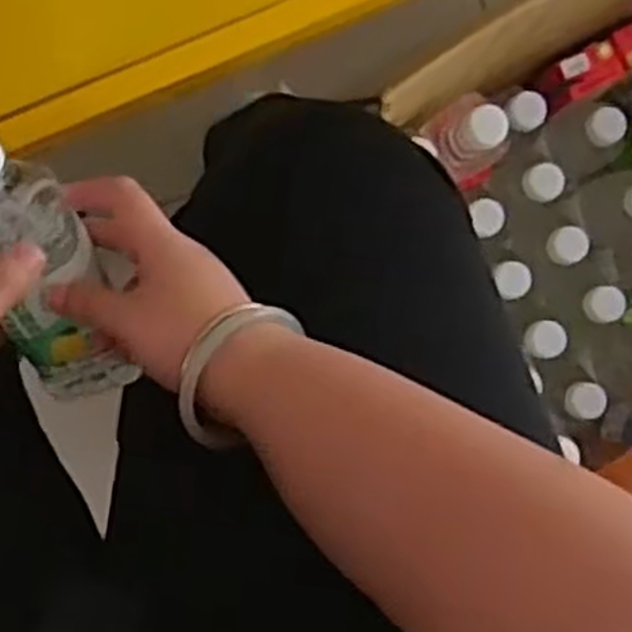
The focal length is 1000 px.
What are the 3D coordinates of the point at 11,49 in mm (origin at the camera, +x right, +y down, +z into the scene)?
(-210, -183, 672)

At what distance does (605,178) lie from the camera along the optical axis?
40.08 inches

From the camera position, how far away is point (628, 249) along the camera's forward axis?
1.008m

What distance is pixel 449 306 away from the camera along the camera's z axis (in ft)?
1.702

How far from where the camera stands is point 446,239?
53.5cm

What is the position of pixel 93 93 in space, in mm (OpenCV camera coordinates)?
(-140, -139, 616)

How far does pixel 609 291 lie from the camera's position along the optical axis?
0.901 m

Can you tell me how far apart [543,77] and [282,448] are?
661mm

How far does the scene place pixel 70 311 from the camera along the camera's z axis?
1.464 feet

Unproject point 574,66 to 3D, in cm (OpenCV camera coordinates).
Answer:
(23.3, -22.8, 95.0)

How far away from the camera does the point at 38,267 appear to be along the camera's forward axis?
16.79 inches

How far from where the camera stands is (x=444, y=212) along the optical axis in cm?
54.5

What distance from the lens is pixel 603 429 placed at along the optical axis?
1069 mm
